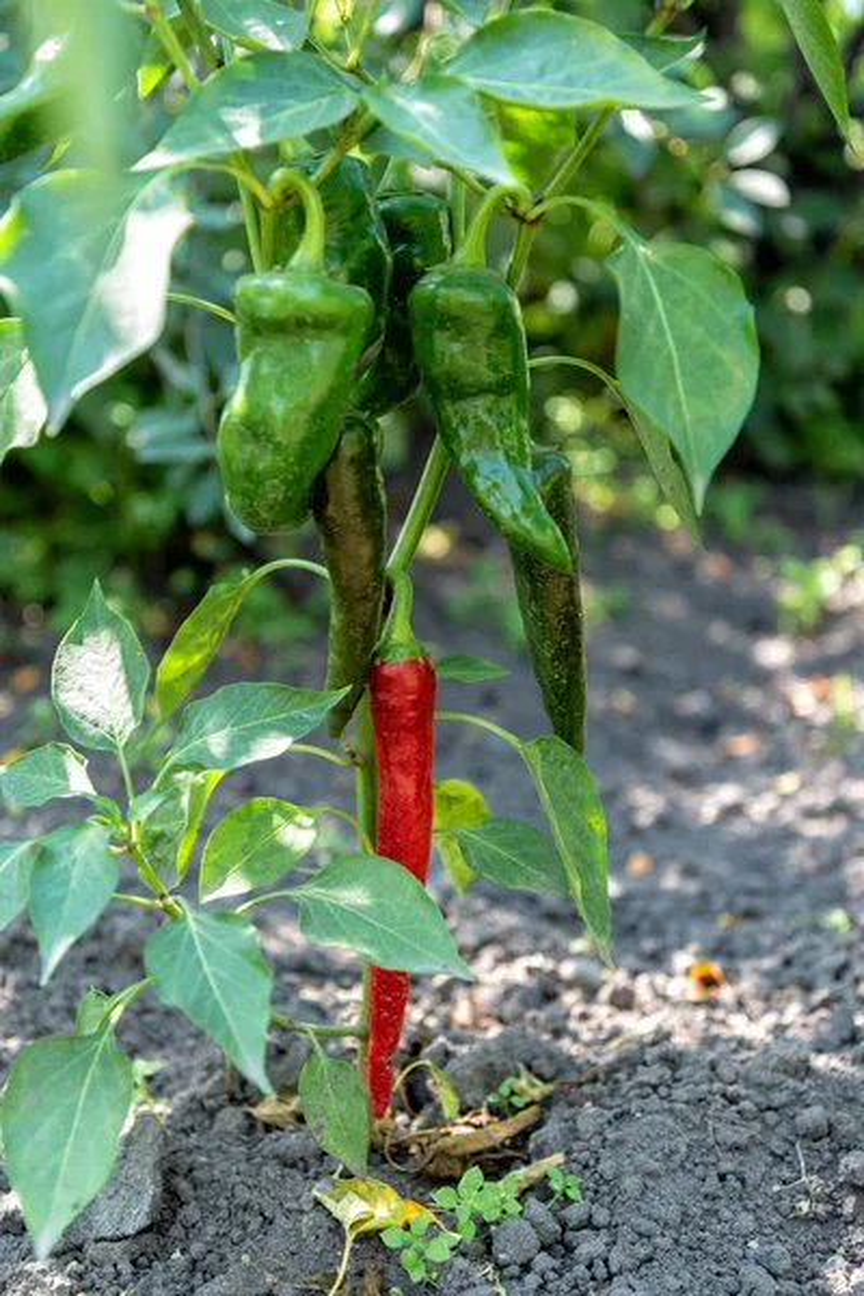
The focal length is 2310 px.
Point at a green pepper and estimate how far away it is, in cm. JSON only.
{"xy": [288, 379], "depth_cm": 68.2}
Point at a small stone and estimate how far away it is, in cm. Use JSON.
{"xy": [126, 1189], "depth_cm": 79.0}
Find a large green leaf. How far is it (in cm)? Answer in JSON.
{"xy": [685, 348], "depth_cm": 65.3}
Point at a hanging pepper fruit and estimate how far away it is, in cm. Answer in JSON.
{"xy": [398, 811], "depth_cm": 77.1}
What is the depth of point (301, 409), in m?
0.685
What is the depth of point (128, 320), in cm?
59.9
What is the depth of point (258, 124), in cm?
62.8
